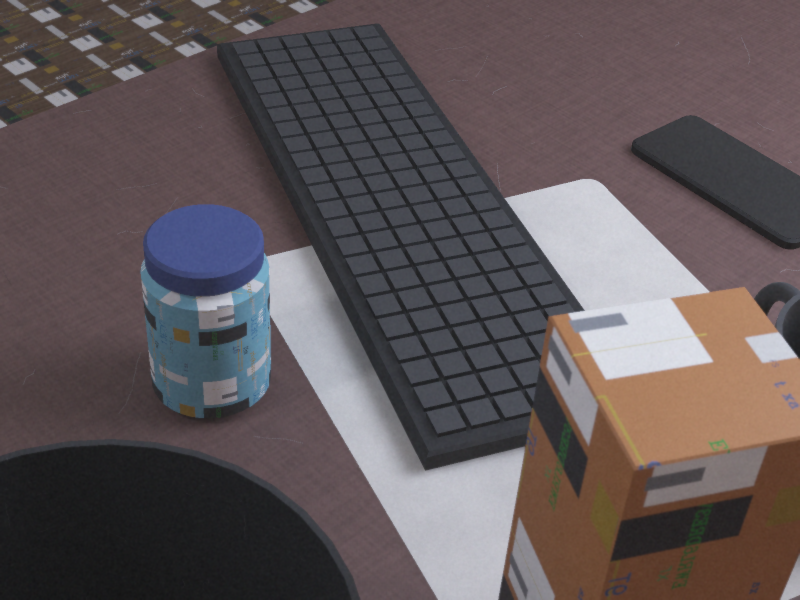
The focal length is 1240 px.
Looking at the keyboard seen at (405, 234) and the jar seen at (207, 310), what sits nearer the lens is the jar.
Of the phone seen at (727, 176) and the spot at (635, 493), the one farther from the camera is the phone seen at (727, 176).
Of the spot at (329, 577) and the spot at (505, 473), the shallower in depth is the spot at (329, 577).
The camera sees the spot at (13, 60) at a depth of 99.1 in.
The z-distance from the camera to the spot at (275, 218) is 31.3 in.
